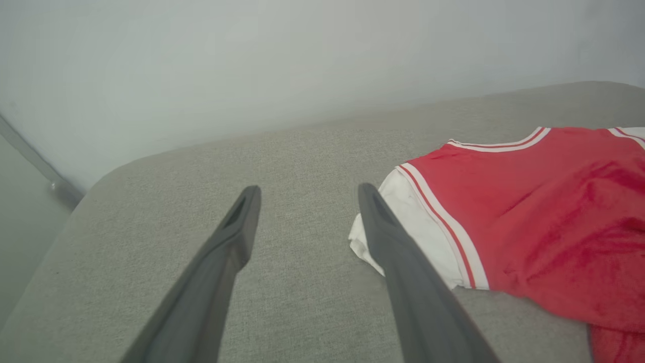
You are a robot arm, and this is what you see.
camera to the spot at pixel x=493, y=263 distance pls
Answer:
20.7 centimeters
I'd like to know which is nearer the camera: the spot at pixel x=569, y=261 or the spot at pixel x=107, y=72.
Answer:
the spot at pixel x=569, y=261
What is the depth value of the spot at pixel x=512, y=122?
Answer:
37.3 centimeters
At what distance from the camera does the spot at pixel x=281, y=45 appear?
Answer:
48.3 centimeters
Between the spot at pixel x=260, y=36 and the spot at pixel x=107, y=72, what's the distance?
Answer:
29.8 centimeters
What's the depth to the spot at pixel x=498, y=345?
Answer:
17.9 centimeters
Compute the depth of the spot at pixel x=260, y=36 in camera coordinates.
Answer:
46.5 centimeters
